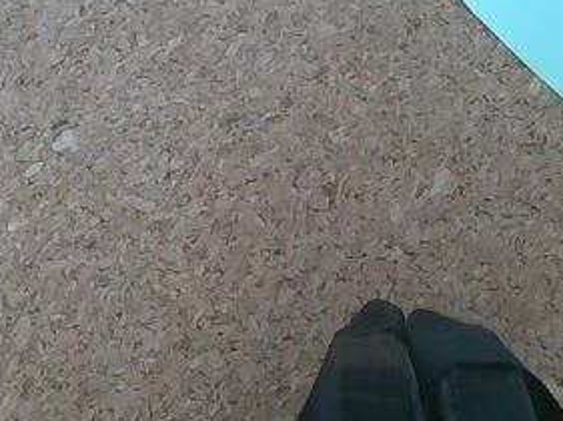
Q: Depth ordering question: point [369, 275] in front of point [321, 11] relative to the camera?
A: Yes.
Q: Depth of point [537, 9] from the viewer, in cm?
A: 13.9 centimetres.
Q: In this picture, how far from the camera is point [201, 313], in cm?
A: I'd estimate 11.3 centimetres.
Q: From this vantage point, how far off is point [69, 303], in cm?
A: It's roughly 11.7 centimetres from the lens.
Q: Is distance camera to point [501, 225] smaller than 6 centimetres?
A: No.
